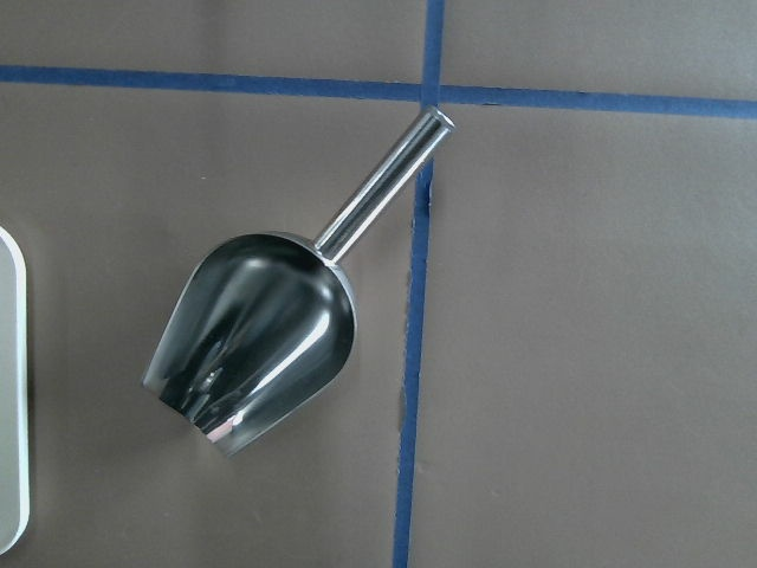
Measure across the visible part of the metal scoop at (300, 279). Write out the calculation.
Physical span ≈ 23.4 cm
Opposite edges: (187, 418), (438, 111)
Span in pixels = √((438 − 187)² + (418 − 111)²) = 397 px
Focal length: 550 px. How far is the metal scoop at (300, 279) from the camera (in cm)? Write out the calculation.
Depth = focal length × physical span / span in pixels = 550 × 23.4 / 397 = 32.4 cm
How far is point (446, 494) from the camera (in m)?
0.35
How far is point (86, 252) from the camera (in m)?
0.34
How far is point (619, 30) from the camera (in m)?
0.31
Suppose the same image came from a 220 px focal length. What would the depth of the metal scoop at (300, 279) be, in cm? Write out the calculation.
Depth = focal length × physical span / span in pixels = 220 × 23.4 / 397 = 13.0 cm
